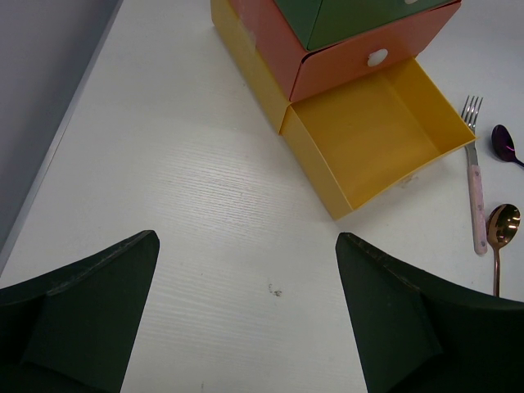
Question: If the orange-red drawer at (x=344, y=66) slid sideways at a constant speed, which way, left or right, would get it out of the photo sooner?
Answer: Right

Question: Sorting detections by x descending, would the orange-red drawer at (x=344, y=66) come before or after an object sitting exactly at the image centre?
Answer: Before

